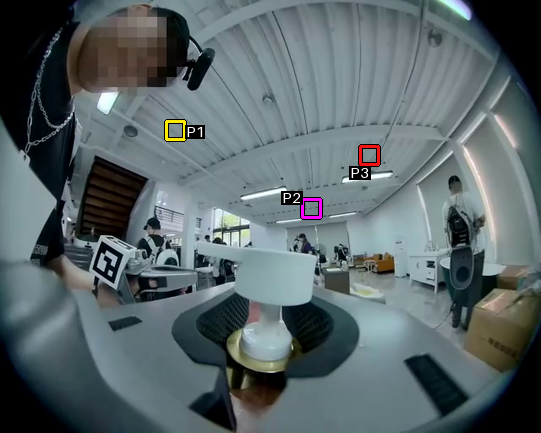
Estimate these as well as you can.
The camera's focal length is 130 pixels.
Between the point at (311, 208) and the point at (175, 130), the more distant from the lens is the point at (311, 208).
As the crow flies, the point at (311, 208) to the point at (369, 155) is 2.99 metres.
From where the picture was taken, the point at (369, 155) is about 2.02 metres away.
